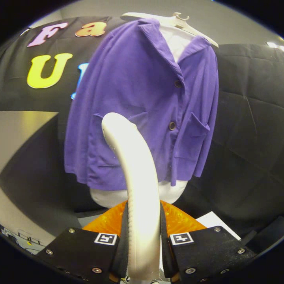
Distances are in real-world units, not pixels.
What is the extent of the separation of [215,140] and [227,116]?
0.493 ft

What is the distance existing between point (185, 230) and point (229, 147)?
1.877 feet

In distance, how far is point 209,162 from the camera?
0.596m

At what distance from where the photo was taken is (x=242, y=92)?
40.2cm

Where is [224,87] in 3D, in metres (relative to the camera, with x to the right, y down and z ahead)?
(0.388, -0.303, 0.470)

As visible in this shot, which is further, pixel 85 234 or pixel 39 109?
pixel 39 109

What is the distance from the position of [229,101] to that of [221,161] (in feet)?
1.079

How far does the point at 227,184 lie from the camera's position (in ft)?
1.656

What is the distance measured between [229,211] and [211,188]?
0.191m

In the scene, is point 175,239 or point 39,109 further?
point 39,109

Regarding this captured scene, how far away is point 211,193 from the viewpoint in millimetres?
579

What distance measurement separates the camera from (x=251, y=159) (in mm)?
404

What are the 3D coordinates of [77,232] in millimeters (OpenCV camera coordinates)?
(-43, 67, 56)

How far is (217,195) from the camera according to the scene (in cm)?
54.9

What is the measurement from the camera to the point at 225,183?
51.4cm

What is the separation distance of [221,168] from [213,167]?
0.051 metres

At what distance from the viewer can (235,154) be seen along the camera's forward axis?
18.65 inches

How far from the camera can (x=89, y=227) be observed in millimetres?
72

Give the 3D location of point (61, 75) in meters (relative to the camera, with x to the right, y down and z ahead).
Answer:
(-0.390, -0.374, 0.460)

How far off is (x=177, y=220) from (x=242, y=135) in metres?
0.553

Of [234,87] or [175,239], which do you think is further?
[234,87]
